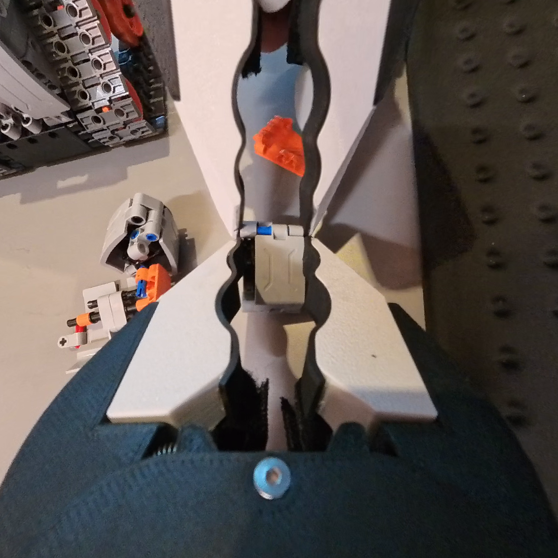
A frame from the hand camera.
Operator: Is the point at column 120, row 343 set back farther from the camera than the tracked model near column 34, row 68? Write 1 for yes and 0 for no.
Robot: 0
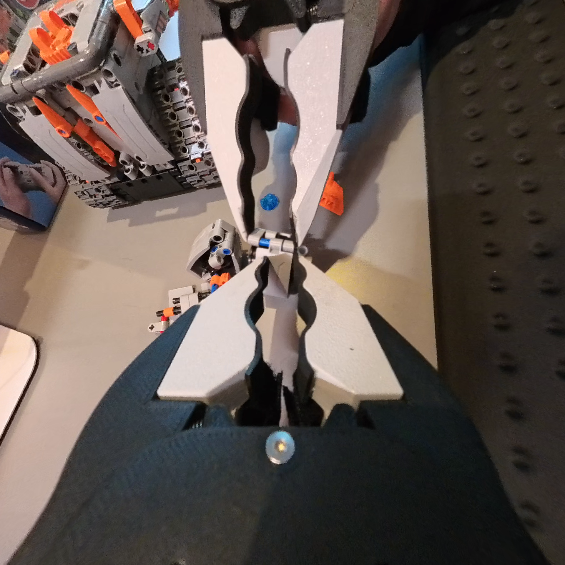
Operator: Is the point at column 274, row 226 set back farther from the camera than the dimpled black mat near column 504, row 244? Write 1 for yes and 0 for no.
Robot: 1
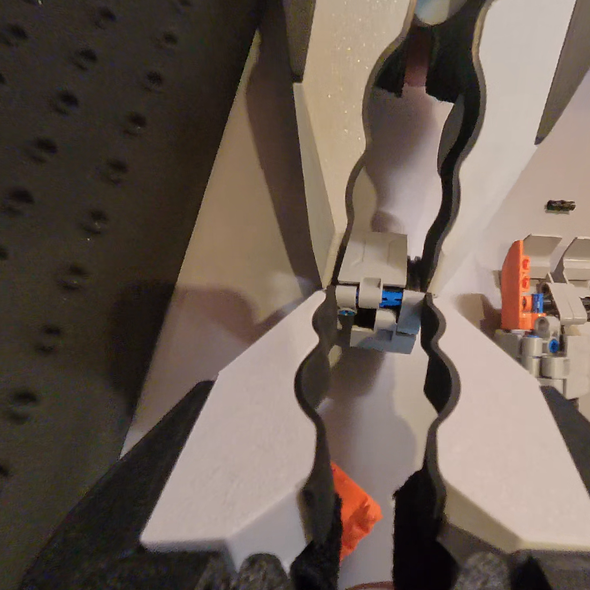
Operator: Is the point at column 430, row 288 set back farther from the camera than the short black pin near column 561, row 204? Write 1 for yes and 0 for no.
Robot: 0
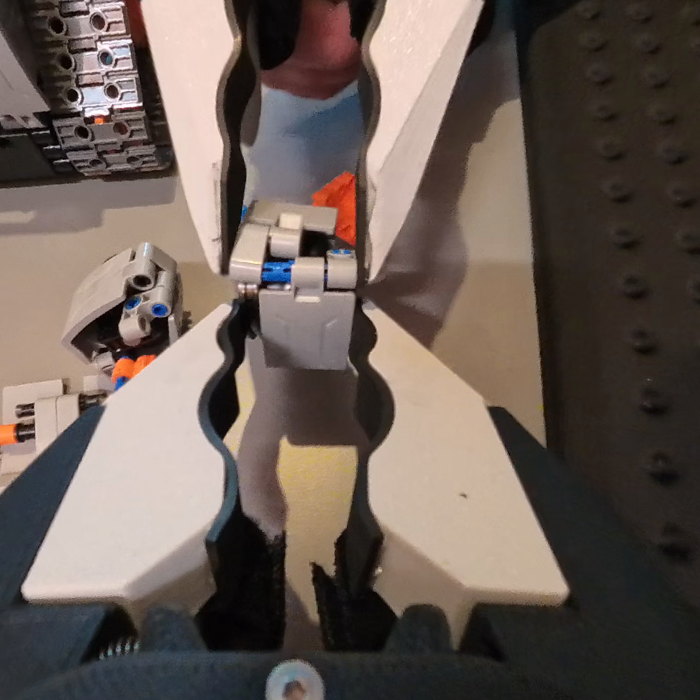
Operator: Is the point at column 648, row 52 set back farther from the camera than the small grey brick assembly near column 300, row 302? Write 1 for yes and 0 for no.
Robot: 1
